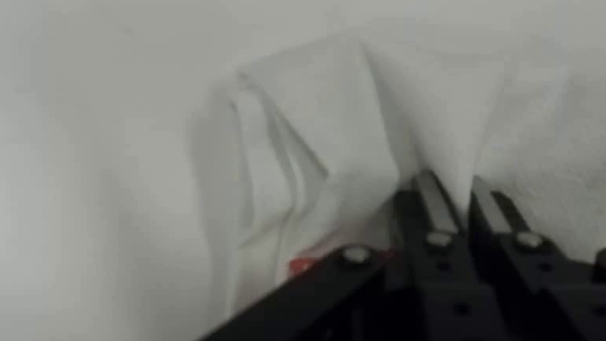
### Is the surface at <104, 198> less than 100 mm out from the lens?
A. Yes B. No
B.

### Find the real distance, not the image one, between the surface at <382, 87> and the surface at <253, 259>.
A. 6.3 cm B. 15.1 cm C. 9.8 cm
A.

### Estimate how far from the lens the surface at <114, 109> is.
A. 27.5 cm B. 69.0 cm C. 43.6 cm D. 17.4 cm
D.

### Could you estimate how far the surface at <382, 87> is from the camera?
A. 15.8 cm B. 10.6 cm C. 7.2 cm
A.

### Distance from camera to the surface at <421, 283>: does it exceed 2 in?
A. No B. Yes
B.

